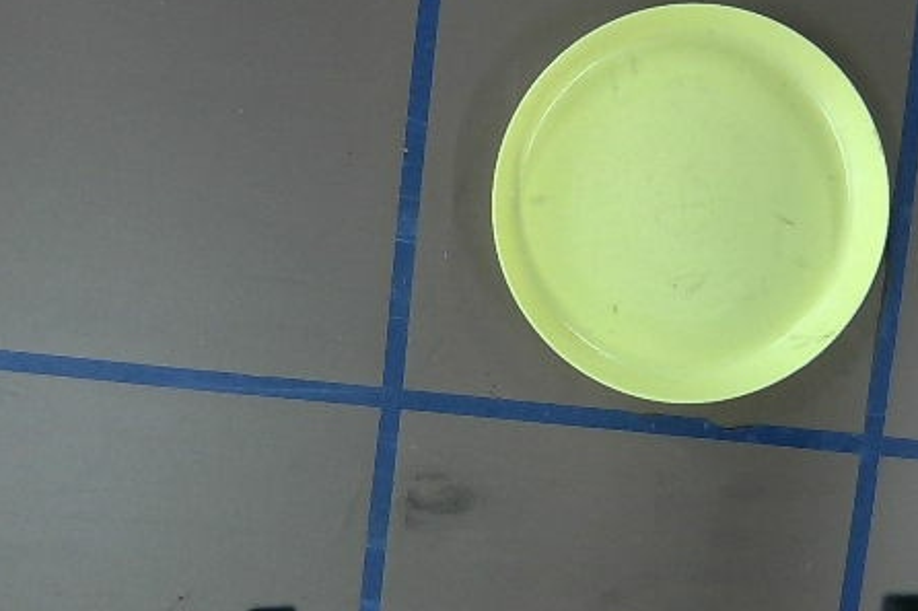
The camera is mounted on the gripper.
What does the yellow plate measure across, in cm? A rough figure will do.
19
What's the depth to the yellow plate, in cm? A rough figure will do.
46
